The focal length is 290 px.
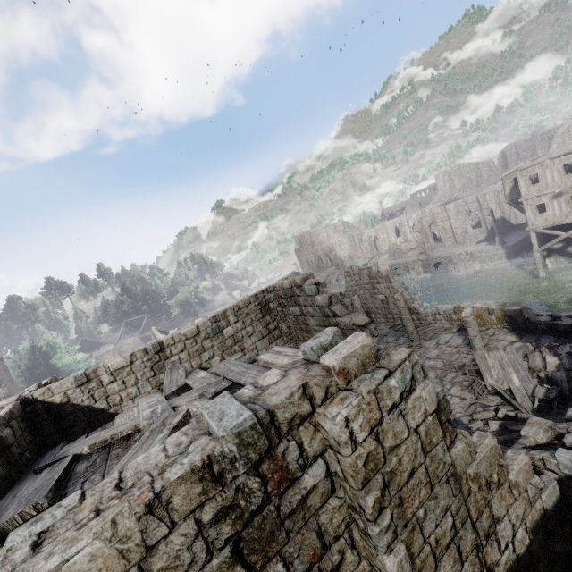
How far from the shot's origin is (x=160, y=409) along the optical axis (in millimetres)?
6594

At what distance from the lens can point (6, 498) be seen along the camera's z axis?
5.76 m

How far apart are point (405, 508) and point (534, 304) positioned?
1092 inches

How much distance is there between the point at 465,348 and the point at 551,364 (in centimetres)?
432

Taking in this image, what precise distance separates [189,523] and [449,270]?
4512 cm

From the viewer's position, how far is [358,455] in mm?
2643

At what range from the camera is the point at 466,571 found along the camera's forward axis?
3273mm

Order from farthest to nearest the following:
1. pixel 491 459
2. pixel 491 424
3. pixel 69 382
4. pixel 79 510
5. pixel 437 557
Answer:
1. pixel 69 382
2. pixel 491 424
3. pixel 491 459
4. pixel 437 557
5. pixel 79 510

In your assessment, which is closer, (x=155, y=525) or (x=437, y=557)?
(x=155, y=525)

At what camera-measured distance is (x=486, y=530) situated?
4.06 metres

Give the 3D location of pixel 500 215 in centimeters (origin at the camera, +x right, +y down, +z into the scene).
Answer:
(2968, -973, 3966)

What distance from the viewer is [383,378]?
2.89m

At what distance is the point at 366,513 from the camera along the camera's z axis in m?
2.67

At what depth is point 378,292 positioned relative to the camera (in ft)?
71.3

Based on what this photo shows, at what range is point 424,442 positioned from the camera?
3100 mm

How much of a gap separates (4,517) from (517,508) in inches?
314

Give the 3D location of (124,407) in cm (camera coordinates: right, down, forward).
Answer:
(-583, 438, 1034)

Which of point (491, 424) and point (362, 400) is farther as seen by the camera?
point (491, 424)

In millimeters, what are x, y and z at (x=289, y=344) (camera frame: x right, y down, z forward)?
(149, 2787, 13617)

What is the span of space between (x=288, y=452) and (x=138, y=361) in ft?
32.1

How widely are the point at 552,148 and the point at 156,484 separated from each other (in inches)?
2719

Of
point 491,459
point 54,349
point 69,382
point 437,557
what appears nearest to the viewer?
point 437,557

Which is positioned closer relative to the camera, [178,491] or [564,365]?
[178,491]
